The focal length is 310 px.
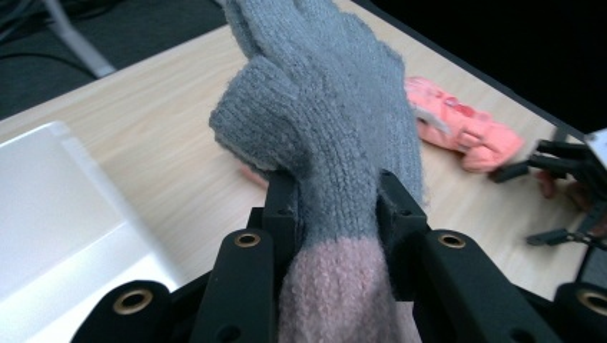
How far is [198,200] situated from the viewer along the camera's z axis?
343mm

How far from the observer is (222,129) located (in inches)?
4.09

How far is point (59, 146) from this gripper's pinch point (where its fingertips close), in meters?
0.20

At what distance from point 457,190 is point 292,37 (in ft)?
1.20

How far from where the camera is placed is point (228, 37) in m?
0.50

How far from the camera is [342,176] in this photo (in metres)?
0.09

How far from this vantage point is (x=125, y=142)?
371 mm

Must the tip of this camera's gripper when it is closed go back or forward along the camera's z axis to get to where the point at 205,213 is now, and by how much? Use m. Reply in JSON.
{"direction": "forward", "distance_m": 0.223}

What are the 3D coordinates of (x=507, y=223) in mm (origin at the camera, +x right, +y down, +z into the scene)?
(254, 65, 384)

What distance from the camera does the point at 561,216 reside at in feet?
1.32

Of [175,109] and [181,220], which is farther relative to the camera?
[175,109]

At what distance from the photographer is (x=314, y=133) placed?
0.09 metres

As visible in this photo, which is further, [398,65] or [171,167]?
[171,167]

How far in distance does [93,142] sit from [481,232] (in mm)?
476

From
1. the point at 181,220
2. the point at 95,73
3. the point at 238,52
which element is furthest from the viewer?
the point at 95,73

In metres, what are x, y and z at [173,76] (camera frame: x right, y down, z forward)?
(-0.184, -0.136, 0.439)

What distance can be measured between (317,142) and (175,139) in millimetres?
334

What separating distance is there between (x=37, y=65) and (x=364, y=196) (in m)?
1.71

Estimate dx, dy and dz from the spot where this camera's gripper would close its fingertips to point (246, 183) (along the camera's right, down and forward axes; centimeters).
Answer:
(-7.6, 0.6, 24.9)

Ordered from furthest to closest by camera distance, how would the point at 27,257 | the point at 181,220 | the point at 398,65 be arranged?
the point at 181,220 → the point at 27,257 → the point at 398,65

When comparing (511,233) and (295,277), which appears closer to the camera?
(295,277)

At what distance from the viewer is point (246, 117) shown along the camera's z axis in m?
0.10

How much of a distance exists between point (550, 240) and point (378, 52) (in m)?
0.34

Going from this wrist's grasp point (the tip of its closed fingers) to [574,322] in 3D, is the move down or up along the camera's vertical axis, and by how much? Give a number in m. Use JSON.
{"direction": "down", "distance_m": 0.020}

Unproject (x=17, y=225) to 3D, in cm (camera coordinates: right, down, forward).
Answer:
(-21.5, 4.0, 23.2)

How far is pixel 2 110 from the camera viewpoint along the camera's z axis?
1.15 m
